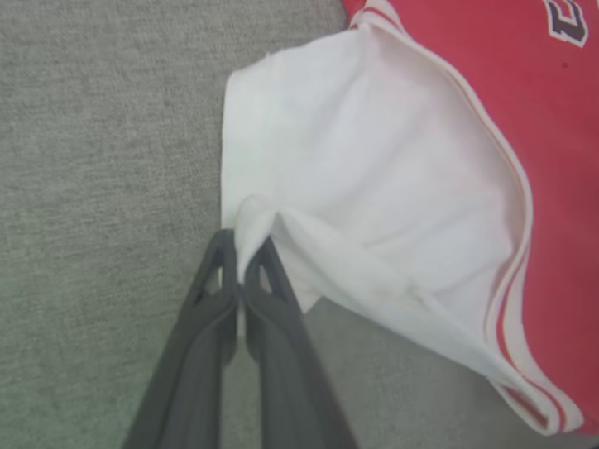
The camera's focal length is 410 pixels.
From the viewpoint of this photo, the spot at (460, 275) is 5.8 inches away.
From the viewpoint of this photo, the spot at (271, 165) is 5.1 inches away.
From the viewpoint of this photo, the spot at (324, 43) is 5.6 inches away.
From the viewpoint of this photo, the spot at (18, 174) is 4.3 inches away.
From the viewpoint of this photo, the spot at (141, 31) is 5.0 inches away.
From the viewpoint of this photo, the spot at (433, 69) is 6.3 inches away.
